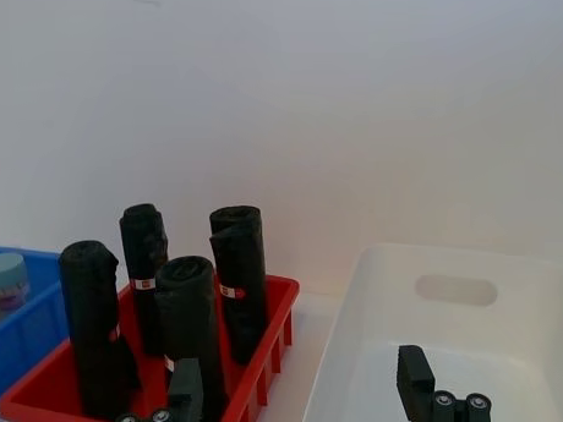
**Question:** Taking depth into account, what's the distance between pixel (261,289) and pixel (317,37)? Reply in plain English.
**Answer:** Estimated: 26.5 cm.

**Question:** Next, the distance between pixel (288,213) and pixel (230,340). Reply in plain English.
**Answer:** About 18.0 cm.

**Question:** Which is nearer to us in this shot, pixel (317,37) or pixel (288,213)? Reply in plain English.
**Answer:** Pretty sure it's pixel (317,37).

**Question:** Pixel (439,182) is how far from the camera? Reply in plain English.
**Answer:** It's 52.0 cm away.

